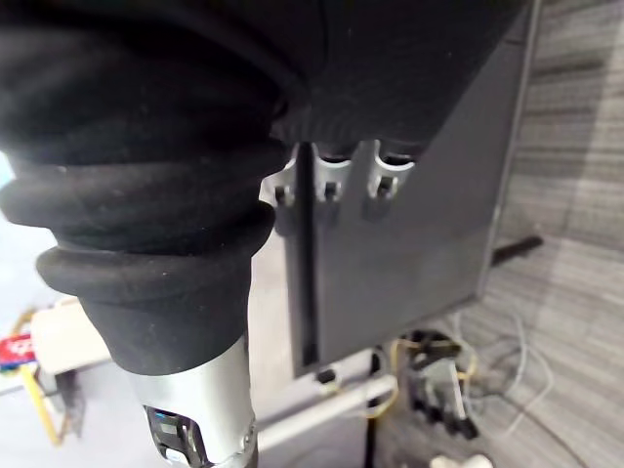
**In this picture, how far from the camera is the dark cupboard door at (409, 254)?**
42.8cm or so.

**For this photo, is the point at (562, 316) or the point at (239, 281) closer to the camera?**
the point at (239, 281)

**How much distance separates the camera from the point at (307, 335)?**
Roughly 37.2cm from the viewpoint.

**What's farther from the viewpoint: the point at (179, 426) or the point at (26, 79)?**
The point at (179, 426) is the more distant one.

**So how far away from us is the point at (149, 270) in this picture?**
I'd say 5.3cm.

